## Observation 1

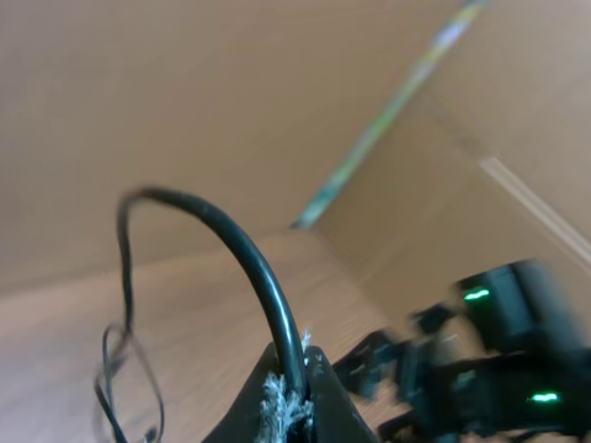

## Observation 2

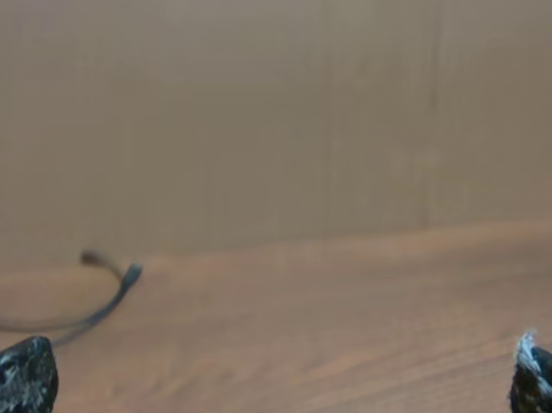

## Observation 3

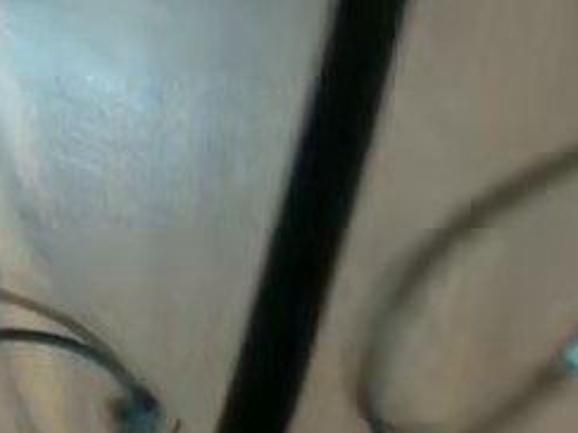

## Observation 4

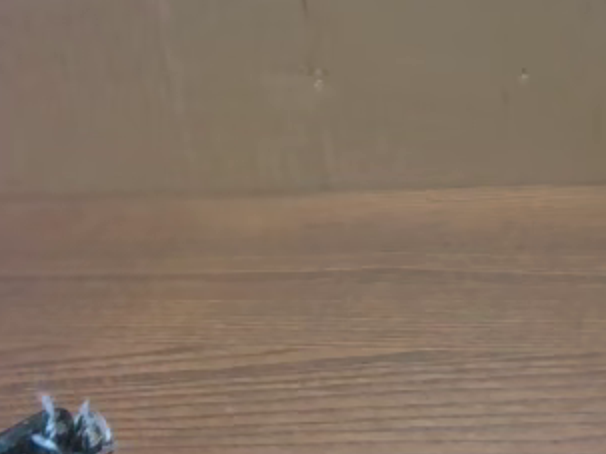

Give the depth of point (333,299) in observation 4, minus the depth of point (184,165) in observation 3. 27.1 cm
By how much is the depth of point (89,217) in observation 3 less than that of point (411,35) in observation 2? 39.1 cm
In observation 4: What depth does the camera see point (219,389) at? 41.2 cm
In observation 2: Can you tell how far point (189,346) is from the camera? 45.4 cm
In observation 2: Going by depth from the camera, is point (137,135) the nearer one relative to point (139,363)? no
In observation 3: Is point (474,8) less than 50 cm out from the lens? yes
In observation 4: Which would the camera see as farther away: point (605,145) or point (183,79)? point (183,79)
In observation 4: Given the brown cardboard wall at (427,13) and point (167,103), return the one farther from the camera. point (167,103)
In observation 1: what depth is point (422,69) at 85.4 cm
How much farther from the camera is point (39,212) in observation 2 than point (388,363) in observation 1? 24.9 cm
